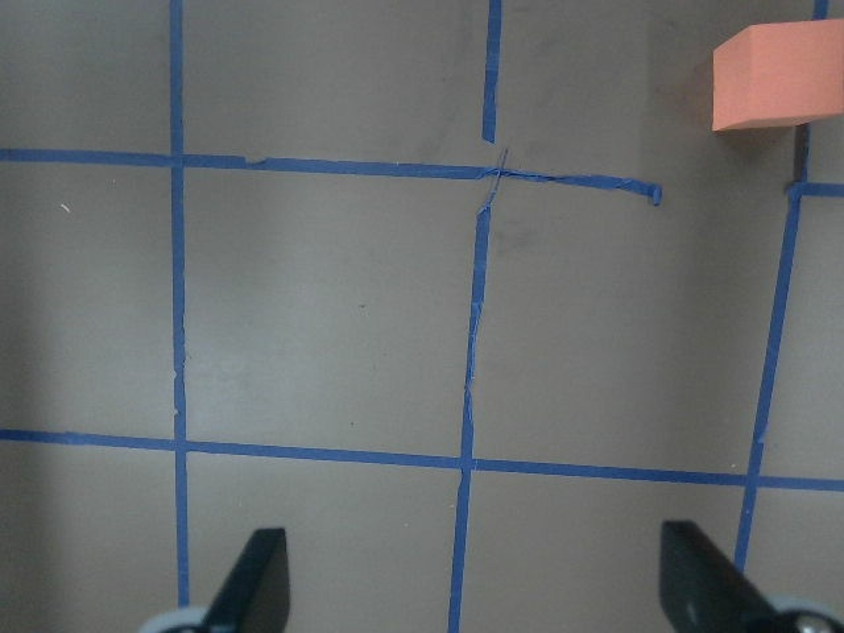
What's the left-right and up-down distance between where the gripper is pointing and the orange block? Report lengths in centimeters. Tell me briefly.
Roughly 22.0 cm right and 19.1 cm up.

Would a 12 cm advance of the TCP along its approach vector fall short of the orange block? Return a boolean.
true

